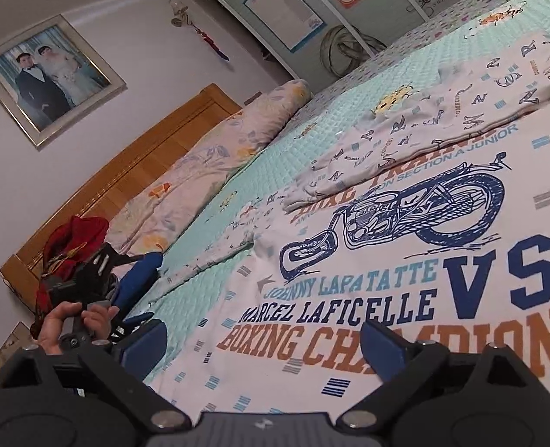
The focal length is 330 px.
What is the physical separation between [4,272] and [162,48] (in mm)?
1906

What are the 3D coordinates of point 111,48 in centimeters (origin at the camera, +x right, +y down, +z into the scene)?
(-115.8, -128.4, 189.2)

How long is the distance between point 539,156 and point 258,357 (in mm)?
212

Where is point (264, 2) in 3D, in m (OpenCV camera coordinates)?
(-0.075, -1.864, 2.286)

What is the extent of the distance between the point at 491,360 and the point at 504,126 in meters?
0.188

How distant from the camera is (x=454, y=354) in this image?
80 millimetres

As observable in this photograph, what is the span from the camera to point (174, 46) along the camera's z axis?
7.276 ft

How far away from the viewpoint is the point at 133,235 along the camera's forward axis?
1.112 m

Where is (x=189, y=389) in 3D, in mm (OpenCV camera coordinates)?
(-66, 128, 223)

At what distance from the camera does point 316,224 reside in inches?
11.78

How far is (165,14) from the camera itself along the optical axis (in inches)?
88.86

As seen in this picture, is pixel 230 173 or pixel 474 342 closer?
pixel 474 342

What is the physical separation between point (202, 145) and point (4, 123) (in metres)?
1.266

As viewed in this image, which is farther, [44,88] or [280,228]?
[44,88]

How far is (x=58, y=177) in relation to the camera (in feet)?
5.000

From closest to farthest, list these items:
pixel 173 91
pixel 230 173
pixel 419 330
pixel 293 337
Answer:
1. pixel 419 330
2. pixel 293 337
3. pixel 230 173
4. pixel 173 91

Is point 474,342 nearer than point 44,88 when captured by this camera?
Yes

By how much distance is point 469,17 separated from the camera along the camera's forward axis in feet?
2.111

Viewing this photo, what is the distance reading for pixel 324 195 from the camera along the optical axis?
0.345 meters

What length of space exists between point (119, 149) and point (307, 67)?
169.0 cm

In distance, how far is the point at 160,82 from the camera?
2063 mm

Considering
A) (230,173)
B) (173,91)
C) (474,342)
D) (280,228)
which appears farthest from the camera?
(173,91)

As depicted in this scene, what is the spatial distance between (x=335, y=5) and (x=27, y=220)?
2515 millimetres
